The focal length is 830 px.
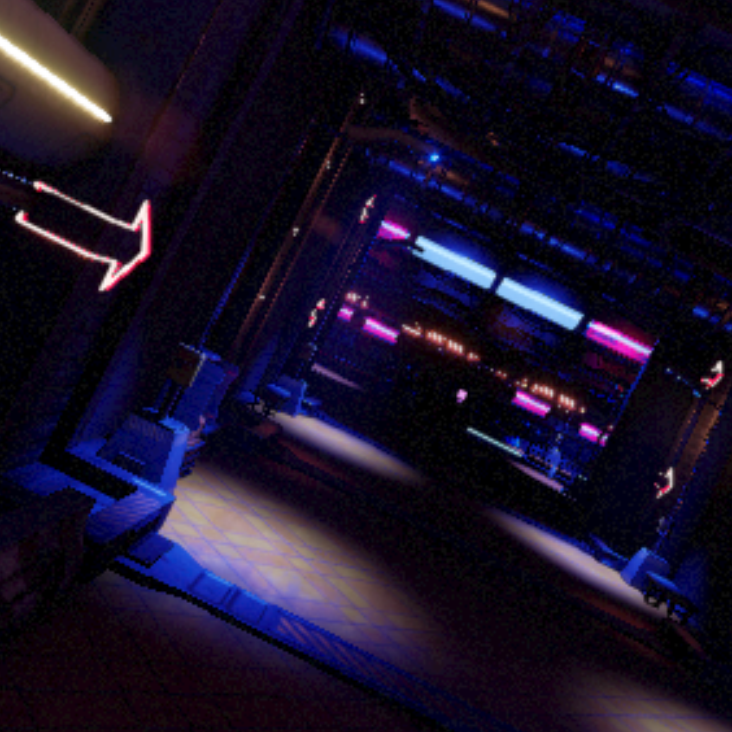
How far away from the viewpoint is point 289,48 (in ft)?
41.0

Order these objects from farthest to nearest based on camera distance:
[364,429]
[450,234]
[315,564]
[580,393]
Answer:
1. [580,393]
2. [450,234]
3. [364,429]
4. [315,564]

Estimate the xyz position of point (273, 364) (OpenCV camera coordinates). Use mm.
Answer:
(-2769, -205, 25846)

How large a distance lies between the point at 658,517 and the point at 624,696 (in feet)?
47.3

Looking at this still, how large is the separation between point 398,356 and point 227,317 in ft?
139

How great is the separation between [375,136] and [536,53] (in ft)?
9.40

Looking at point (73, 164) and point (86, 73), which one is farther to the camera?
point (73, 164)

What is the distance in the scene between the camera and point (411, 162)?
2143 cm

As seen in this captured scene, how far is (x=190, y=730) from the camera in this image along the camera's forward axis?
711 centimetres

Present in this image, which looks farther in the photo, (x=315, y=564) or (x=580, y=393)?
(x=580, y=393)

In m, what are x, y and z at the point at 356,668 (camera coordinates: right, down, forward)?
(-0.07, 3.24, 9.59)

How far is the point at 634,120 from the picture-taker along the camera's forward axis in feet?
41.3

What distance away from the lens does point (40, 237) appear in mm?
8483

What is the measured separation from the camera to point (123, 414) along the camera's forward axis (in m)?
13.9

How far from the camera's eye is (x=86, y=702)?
6.82m

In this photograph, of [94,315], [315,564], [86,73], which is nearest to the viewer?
[86,73]

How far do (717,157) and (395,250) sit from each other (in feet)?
107

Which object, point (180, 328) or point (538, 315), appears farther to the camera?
point (538, 315)

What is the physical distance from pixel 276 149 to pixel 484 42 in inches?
166

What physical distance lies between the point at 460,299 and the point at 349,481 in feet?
87.2

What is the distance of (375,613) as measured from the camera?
11.8 meters

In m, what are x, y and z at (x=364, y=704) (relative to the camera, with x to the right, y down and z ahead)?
(0.02, 3.40, 9.01)

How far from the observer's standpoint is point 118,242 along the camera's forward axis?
376 inches
